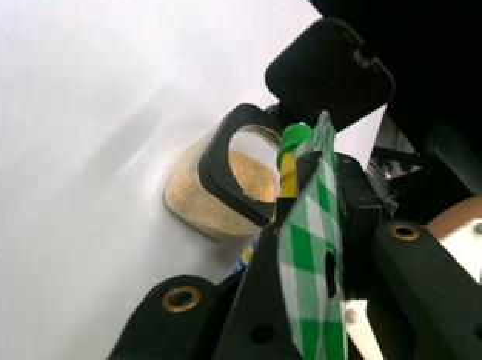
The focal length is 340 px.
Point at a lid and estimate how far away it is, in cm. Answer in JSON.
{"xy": [324, 77], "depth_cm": 22.8}
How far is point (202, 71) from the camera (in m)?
0.324
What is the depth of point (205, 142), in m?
0.244
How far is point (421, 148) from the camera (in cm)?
150.0
